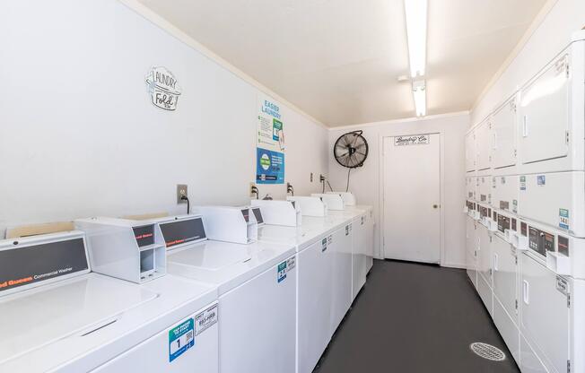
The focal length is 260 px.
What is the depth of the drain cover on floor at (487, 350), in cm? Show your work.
Edge pixels: (469, 345), (505, 358)
Physical size ≈ 31.3 cm
Apparent size = sqrt((505 - 469)^2 + (358 - 345)^2) = 38 px
Distance = focal length * physical size / apparent size = 260 * 31.3 / 38 = 214.2 cm
